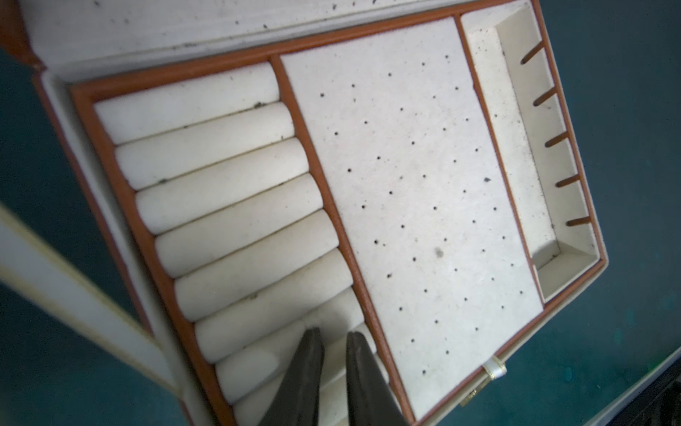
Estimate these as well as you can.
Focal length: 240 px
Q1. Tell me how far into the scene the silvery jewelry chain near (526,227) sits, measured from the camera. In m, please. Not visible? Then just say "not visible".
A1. not visible

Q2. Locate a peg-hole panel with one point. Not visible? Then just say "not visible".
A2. (412,193)

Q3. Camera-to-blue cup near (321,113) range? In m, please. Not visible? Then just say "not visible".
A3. not visible

